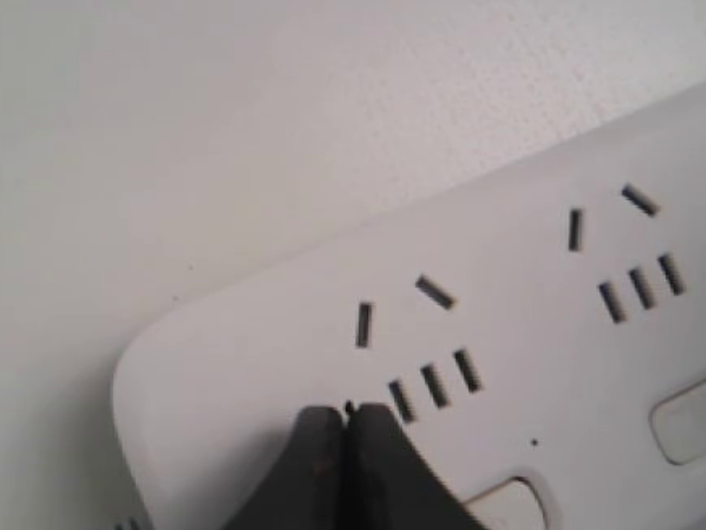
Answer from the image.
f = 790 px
fingertips → the power strip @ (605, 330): 5.6 centimeters.
